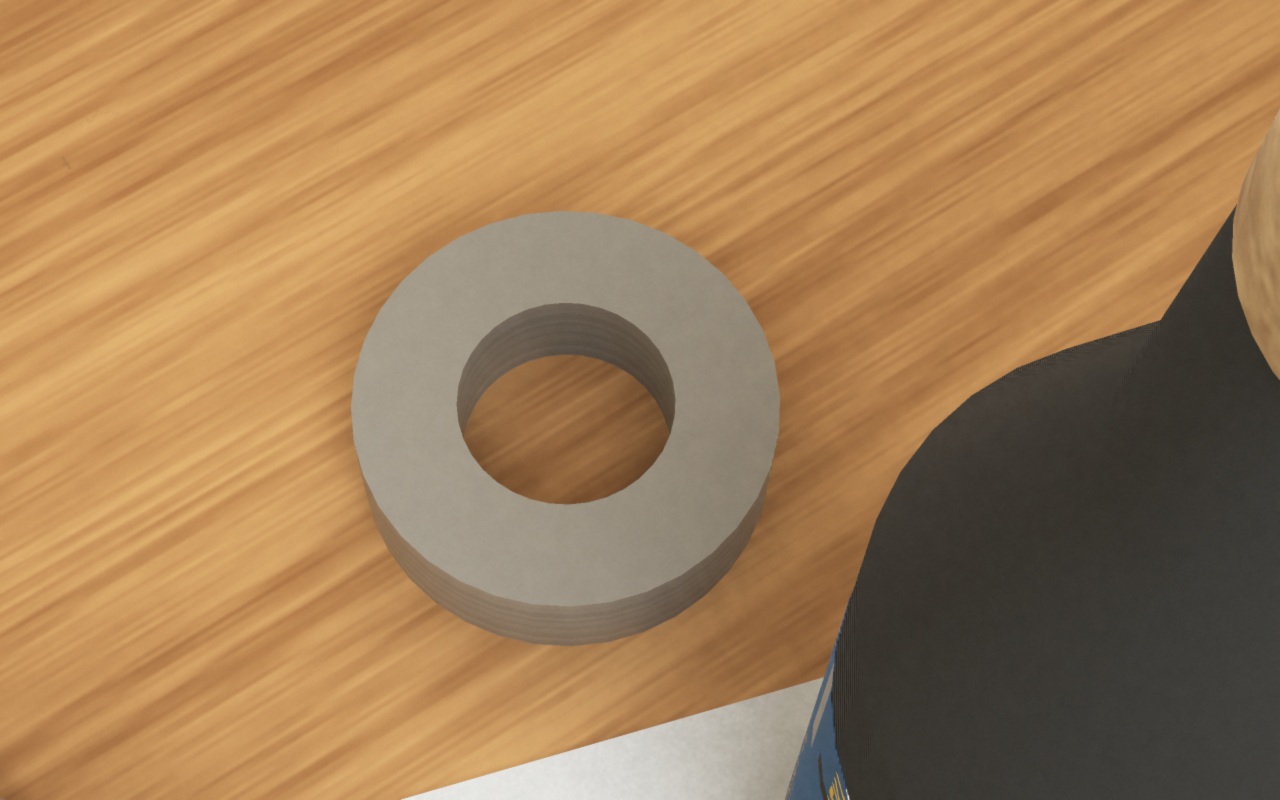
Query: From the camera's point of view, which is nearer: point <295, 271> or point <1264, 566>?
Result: point <1264, 566>
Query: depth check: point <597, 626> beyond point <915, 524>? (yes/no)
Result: yes
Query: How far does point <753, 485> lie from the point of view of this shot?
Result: 35.2 centimetres
